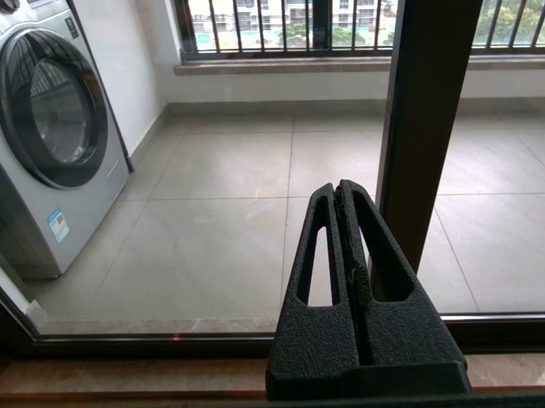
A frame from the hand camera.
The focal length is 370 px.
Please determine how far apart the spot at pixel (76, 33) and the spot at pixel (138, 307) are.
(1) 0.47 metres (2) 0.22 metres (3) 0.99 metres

3

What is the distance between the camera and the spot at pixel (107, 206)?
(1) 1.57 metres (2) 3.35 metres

1

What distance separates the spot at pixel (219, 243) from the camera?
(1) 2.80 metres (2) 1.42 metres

2

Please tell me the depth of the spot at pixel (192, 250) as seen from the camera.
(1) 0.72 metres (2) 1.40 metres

2

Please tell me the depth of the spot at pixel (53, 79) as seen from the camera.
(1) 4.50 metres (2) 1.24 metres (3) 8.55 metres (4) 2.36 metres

2

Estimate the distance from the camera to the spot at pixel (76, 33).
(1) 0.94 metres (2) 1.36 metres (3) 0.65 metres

2

